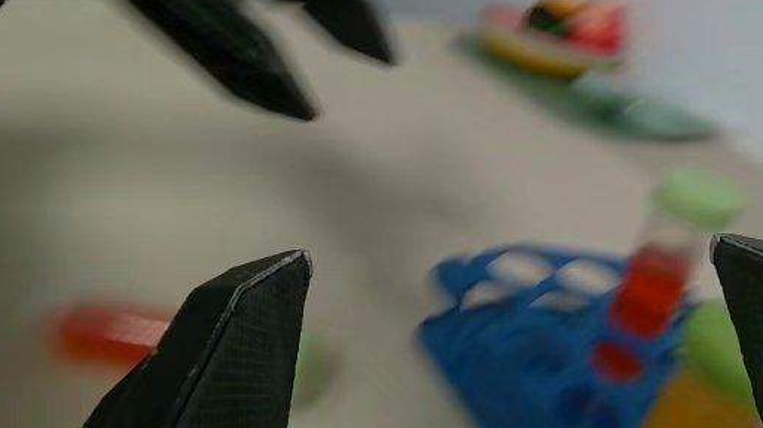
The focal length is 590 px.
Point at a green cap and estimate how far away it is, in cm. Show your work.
Position in the image: (696, 195)
Opposite edges: (661, 180), (737, 214)
Size in pixels = sqrt((737 - 661)**2 + (214 - 180)**2) = 83 px
Physical size ~ 3.4 cm
Depth = focal length * physical size / size in pixels = 590 * 3.4 / 83 = 24.2 cm
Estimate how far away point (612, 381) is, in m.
0.238
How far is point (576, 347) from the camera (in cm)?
25.1
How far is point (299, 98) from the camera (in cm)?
19.9
